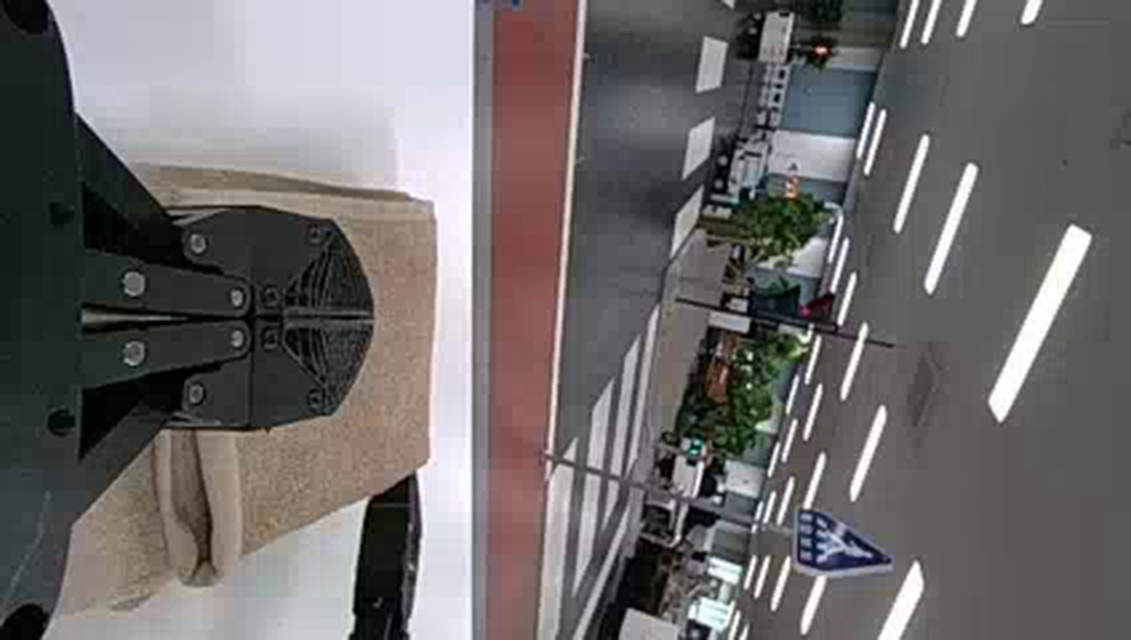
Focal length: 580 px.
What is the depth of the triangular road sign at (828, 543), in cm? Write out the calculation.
Actual size ~ 43.2 cm
Opposite edges: (797, 540), (881, 550)
Size in the image = sqrt((881 - 797)**2 + (550 - 540)**2) = 85 px
Distance = focal length * actual size / size in the image = 580 * 43.2 / 85 = 294.8 cm
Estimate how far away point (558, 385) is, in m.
3.872
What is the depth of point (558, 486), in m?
4.326
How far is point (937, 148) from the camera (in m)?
6.849
